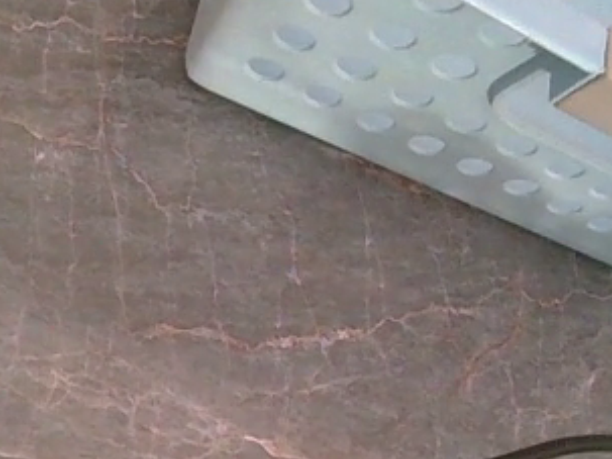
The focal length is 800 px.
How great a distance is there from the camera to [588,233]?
22.2 centimetres

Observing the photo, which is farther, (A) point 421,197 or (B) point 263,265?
(A) point 421,197

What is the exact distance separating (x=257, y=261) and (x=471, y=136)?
5.8cm

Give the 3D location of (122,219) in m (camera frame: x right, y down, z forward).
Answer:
(-0.042, -0.002, 0.182)

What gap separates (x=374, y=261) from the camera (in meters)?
0.209

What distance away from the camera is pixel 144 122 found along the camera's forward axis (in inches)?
7.53

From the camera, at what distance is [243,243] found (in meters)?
0.194

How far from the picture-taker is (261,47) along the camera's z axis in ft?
0.567

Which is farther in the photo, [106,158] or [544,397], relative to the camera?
[544,397]

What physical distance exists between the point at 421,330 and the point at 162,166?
0.260ft

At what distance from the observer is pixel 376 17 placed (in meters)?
0.152

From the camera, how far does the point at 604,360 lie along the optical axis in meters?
0.237

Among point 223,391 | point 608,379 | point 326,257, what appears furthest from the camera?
point 608,379

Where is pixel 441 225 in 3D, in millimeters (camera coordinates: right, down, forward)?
(37, -1, 223)

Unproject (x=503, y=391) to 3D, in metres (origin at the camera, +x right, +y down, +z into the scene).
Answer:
(0.054, 0.045, 0.217)

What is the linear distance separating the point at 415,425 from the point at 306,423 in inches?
1.23

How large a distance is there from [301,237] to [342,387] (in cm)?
3.9

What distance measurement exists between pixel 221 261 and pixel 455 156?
0.062 meters

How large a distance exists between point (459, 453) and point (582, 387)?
50 millimetres

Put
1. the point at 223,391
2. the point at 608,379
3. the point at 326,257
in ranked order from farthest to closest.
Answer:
the point at 608,379 → the point at 326,257 → the point at 223,391

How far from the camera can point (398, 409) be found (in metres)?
0.200

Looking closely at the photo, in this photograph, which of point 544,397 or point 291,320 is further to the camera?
point 544,397

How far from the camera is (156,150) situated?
191mm
